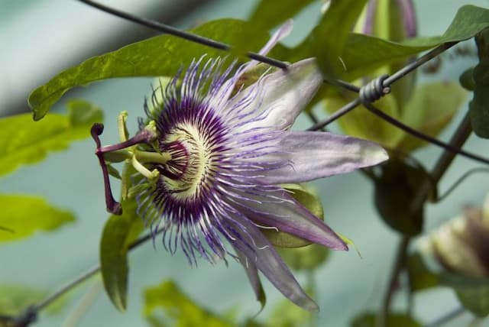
Input: what is distance between the twisted wire loop seen at (374, 90) and the white petal seen at (319, 156)
I need it in cm.
Output: 2.4 cm
Input: Compute the norm of the vector from the flower sepal seen at (306, 202) to the green leaf seen at (145, 60). I need it in cm.
Output: 5.9 cm
Input: What is the distance between the camera and pixel (255, 117) (cm)?
Output: 27.5 cm
Input: Distance of the twisted wire loop from the lens (cm)?
Output: 27.4 cm
Input: Depth to pixel (296, 225), please. I need it in cm.
Output: 27.1 cm
Input: In this picture, how far from the camera is the white petal seen at (319, 156) (cm)?
Output: 26.4 cm
